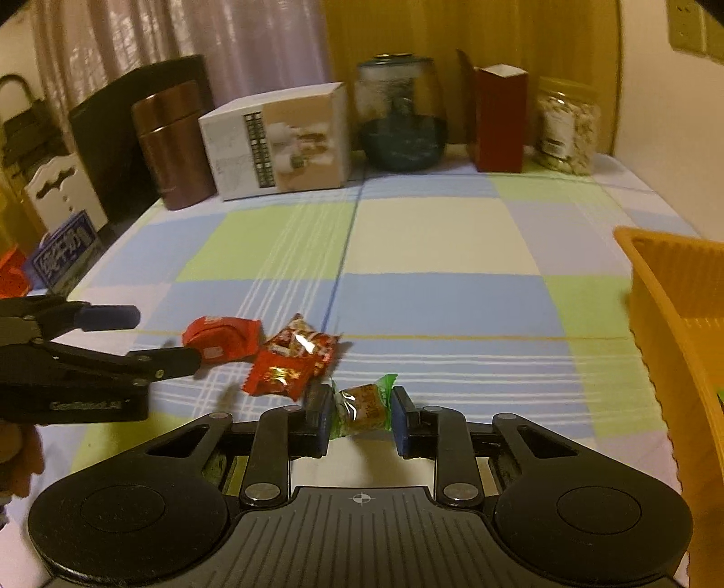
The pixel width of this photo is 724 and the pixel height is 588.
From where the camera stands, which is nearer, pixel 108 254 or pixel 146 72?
pixel 108 254

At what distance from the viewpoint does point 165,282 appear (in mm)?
325

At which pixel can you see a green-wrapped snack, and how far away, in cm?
(362, 405), 13.6 cm

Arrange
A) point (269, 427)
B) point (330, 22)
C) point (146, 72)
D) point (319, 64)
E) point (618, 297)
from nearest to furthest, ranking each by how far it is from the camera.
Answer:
point (269, 427), point (618, 297), point (330, 22), point (146, 72), point (319, 64)

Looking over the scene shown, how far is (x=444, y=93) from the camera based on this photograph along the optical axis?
44.5 cm

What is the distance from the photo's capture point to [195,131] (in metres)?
0.417

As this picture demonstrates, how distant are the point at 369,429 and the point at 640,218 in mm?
424

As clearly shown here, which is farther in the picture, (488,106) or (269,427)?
(488,106)

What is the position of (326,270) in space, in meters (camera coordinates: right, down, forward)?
(-0.030, -0.038, 0.302)

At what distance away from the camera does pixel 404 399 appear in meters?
0.118

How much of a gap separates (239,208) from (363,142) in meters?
0.196

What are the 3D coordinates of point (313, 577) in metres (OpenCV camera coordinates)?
(-0.007, 0.038, 0.037)

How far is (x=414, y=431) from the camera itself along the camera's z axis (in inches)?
3.71

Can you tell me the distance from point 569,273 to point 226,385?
28.9 cm

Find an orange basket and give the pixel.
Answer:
(679, 326)

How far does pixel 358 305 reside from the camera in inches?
10.32

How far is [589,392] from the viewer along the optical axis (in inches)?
6.81

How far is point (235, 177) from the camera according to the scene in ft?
1.399

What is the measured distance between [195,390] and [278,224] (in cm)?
22.7
